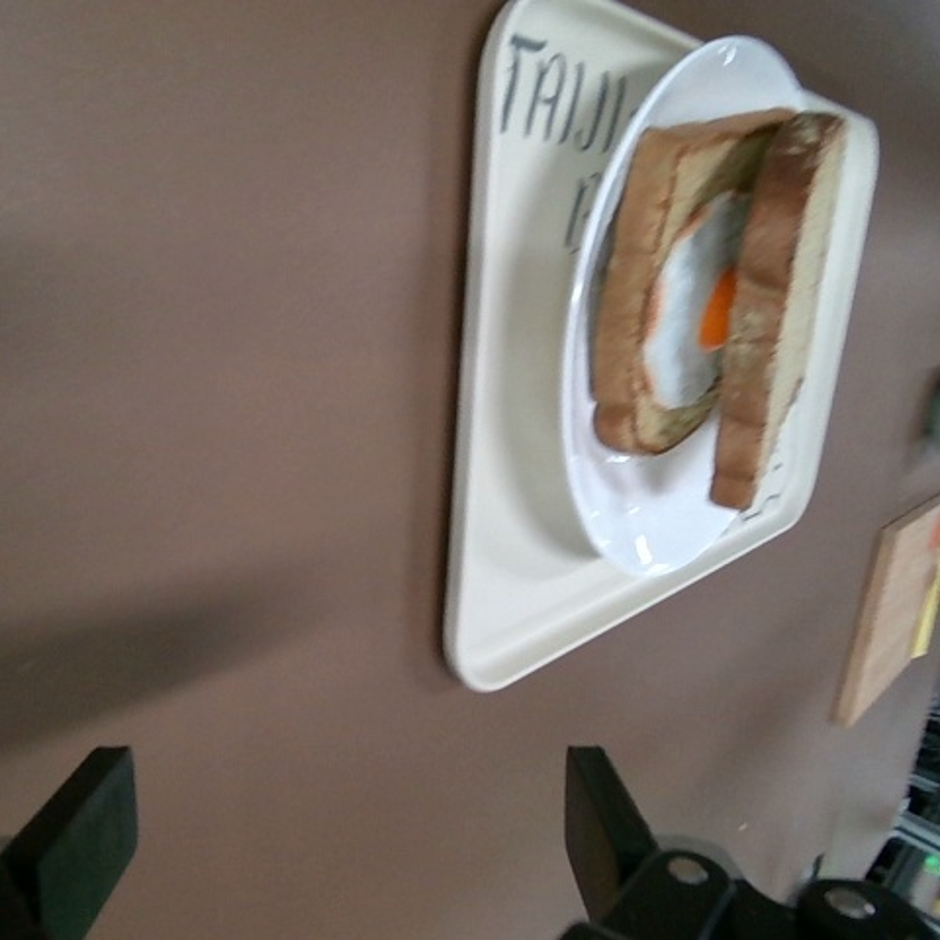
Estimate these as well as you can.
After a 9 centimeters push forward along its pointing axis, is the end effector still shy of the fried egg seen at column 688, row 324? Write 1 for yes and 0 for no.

1

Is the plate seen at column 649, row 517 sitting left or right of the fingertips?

right

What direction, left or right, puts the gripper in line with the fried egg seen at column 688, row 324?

right

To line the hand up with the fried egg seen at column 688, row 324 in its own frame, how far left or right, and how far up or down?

4.9 inches to the right / 4.4 inches up

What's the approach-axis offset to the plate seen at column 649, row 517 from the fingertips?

8.1 inches

